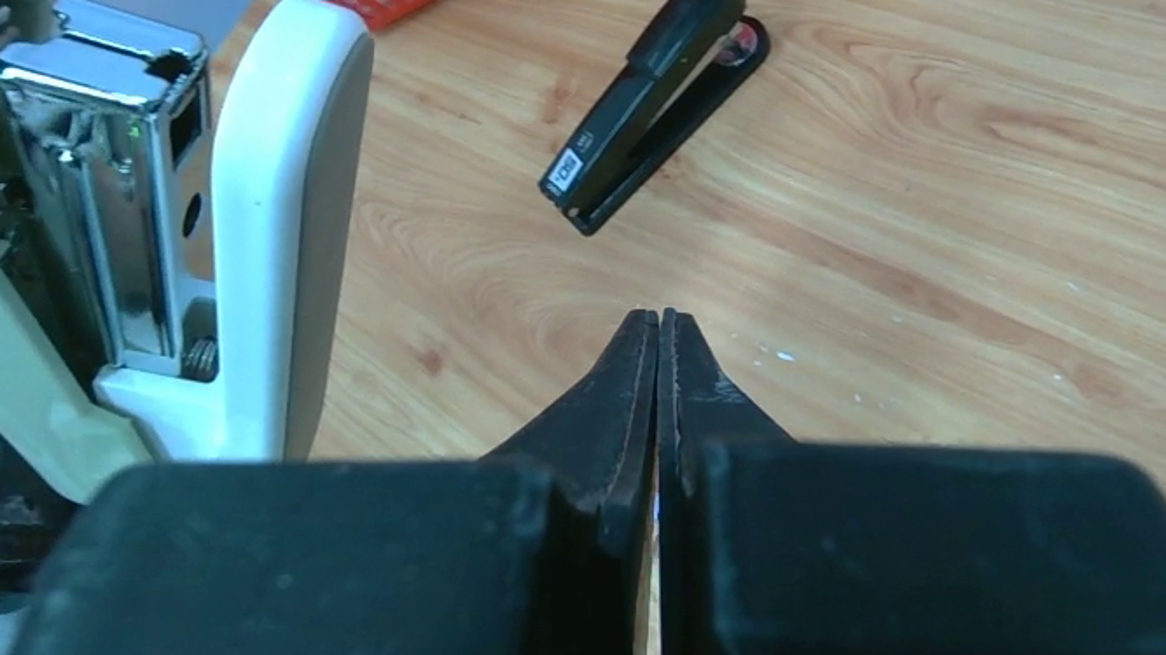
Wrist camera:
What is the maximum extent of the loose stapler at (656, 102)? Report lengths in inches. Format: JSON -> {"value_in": 5.6}
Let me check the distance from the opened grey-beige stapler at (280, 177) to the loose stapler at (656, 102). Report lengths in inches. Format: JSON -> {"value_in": 12.3}
